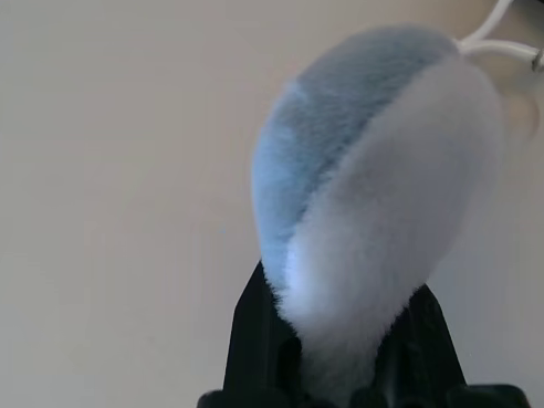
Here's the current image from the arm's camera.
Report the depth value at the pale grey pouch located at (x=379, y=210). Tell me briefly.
85 mm or so.
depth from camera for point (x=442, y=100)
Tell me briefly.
Approximately 88 mm.
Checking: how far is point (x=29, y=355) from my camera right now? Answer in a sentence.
It's 185 mm away.
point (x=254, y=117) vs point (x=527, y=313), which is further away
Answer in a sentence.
The farther one is point (x=254, y=117).
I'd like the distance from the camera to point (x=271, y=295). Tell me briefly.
About 92 mm.
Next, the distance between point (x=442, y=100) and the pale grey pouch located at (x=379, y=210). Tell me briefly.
Somewhere around 27 mm.
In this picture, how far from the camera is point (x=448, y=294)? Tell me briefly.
About 129 mm from the camera.
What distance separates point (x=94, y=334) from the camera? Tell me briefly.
About 175 mm from the camera.
